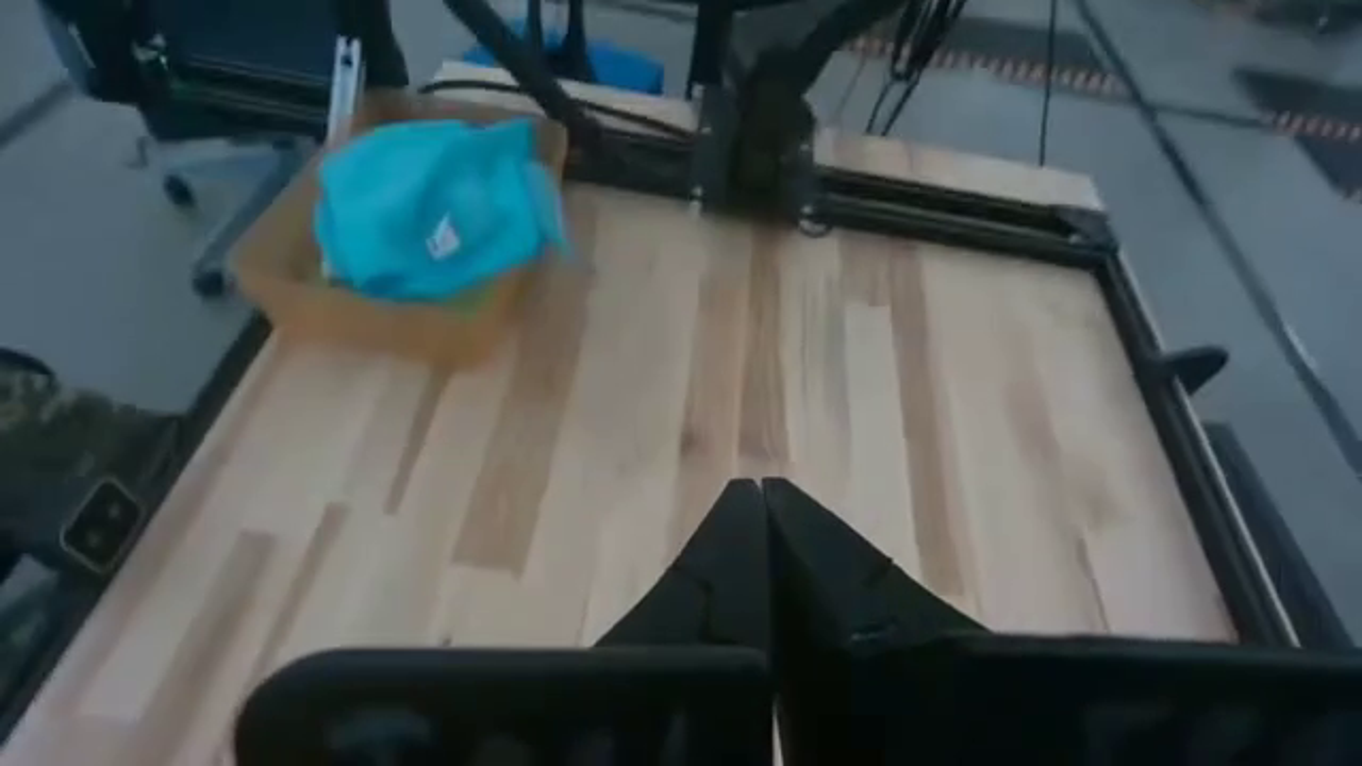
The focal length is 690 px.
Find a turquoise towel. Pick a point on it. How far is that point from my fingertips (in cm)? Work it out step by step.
Where the fingertips would meet: at (750, 504), depth ≈ 10.9 cm
Turquoise towel: at (437, 215), depth ≈ 47.2 cm
Ahead = object depth - fingertip depth = 47.2 - 10.9 = 36.3 cm
Right of the fingertips ≈ -17.9 cm
Down from the fingertips ≈ -13.5 cm
Straight-line distance = sqrt(ahead^2 + right^2 + down^2) = sqrt(36.3^2 + (-17.9)^2 + (-13.5)^2) = 42.7 cm
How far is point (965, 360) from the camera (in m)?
0.60
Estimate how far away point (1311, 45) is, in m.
3.59
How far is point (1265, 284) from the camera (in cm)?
225.6
